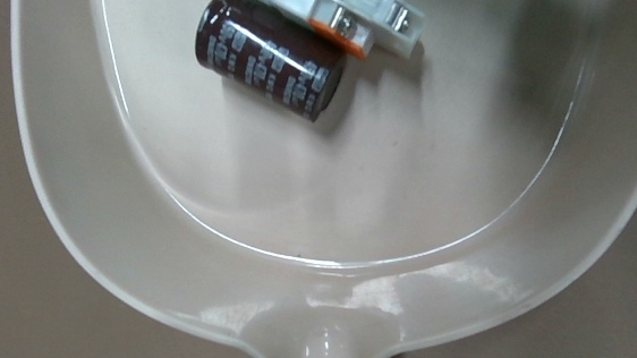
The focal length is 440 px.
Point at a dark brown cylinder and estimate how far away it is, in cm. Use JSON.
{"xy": [246, 42], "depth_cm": 17.5}
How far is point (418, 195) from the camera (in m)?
0.20
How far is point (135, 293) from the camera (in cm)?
15.4
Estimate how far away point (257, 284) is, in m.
0.18
